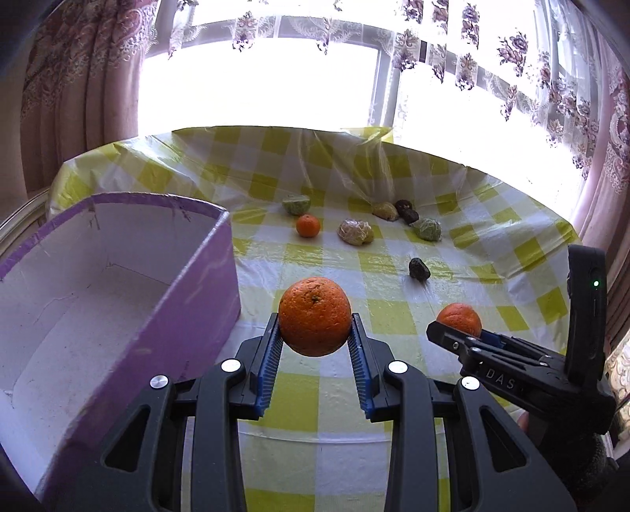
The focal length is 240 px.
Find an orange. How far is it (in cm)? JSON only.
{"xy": [315, 315], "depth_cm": 10.1}
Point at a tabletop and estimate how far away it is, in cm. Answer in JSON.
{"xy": [393, 315], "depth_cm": 28.5}
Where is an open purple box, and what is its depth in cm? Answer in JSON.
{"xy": [117, 315], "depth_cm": 21.6}
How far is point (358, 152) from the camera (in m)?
0.500
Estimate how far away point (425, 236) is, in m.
0.463
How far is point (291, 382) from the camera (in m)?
0.202
